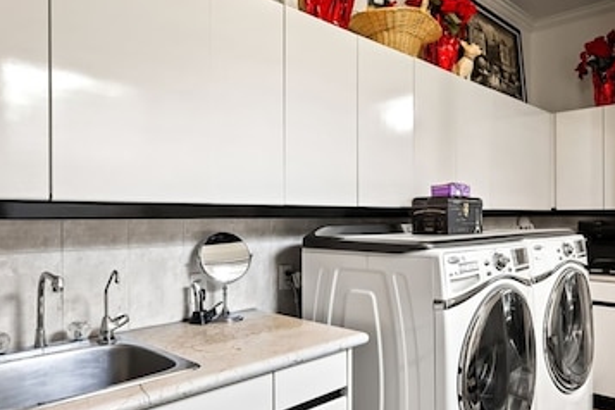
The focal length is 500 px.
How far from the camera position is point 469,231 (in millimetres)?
2141

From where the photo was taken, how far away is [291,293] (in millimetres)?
2240

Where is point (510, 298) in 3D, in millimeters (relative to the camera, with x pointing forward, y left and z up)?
(1812, -790, -364)

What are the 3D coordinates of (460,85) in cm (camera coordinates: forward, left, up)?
(256, -82, 63)

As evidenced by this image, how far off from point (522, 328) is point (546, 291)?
0.90ft

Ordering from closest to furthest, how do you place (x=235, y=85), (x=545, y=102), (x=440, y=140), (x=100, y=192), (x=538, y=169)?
(x=100, y=192)
(x=235, y=85)
(x=440, y=140)
(x=538, y=169)
(x=545, y=102)

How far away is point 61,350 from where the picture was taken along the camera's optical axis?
1591 mm

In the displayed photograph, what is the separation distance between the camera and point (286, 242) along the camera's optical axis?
2.27 metres

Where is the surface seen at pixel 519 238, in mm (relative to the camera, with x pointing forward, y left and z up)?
(1995, -904, -142)

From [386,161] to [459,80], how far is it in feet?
2.42

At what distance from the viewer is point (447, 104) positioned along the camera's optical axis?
2483mm

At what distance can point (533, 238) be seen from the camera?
207 centimetres

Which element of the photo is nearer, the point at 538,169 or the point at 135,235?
the point at 135,235

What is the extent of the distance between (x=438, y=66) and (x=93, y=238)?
179cm

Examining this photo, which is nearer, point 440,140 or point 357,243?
point 357,243

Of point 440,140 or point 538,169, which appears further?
point 538,169

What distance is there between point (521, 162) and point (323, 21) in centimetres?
171

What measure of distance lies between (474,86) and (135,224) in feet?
6.10

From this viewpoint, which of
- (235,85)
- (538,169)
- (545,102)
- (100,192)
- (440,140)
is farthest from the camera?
(545,102)

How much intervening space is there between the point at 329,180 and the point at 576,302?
1363 mm

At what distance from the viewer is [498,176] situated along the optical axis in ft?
9.29

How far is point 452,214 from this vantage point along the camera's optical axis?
2.06 metres

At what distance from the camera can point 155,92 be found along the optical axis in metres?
1.55
